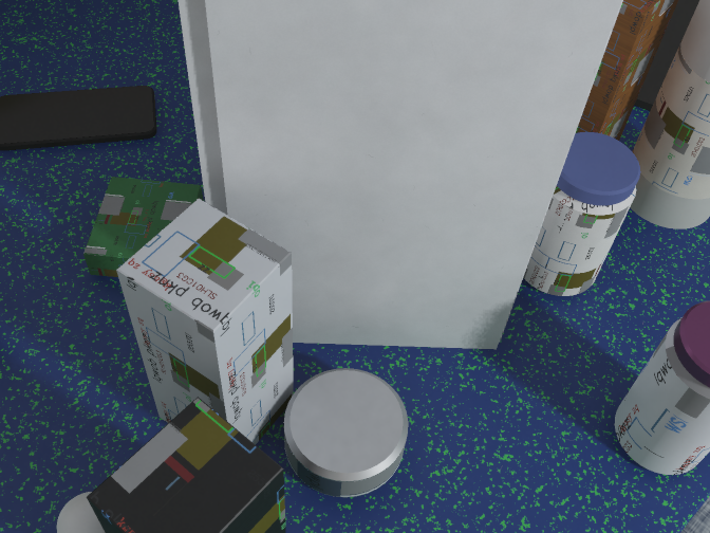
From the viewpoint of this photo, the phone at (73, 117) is 29.7 in away.
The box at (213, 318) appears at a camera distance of 16.9 in.
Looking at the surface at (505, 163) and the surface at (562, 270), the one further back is the surface at (562, 270).
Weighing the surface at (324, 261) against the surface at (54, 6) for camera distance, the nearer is the surface at (324, 261).
